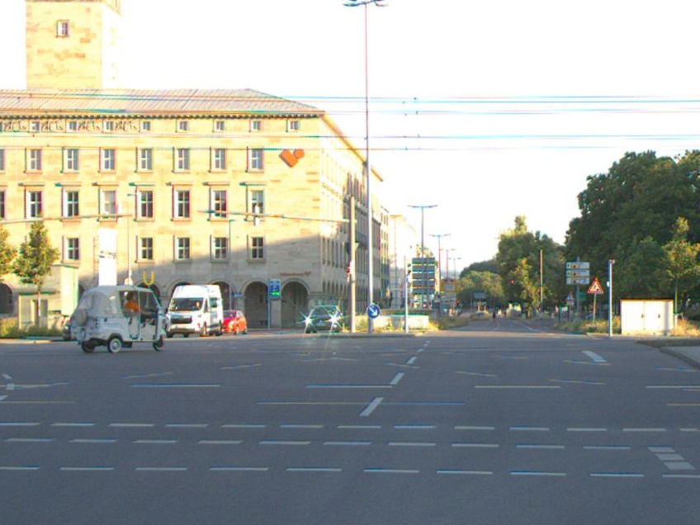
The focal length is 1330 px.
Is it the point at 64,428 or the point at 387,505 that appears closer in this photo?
the point at 387,505

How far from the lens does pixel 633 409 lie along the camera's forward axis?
1815 centimetres

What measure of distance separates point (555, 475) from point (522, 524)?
2.57m

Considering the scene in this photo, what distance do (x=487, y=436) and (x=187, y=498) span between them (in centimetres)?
534

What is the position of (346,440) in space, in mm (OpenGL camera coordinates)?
(-37, -1890, -14958)

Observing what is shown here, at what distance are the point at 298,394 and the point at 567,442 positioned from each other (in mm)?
7638

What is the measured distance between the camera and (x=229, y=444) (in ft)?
48.0

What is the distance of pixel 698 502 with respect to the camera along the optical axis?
10.5 meters

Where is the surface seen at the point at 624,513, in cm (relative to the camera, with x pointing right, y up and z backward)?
(206, -180, -985)

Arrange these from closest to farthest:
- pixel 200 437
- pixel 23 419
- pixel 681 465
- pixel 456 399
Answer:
pixel 681 465 < pixel 200 437 < pixel 23 419 < pixel 456 399

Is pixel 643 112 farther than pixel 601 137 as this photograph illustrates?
Yes

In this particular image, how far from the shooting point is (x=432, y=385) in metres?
22.9

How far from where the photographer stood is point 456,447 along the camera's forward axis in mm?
14079

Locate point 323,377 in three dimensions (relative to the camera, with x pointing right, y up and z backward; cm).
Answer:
(-50, -209, -2549)

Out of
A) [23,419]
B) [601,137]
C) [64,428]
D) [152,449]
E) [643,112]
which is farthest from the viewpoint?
[643,112]

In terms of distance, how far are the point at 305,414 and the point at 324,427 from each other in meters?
1.76

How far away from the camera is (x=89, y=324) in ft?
119

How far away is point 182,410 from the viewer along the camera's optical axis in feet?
61.4

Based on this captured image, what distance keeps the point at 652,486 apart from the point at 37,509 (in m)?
4.96

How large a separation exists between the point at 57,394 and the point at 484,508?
44.5 ft

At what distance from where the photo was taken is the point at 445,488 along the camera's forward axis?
1120 cm

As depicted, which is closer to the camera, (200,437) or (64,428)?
(200,437)

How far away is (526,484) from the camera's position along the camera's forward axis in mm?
11360
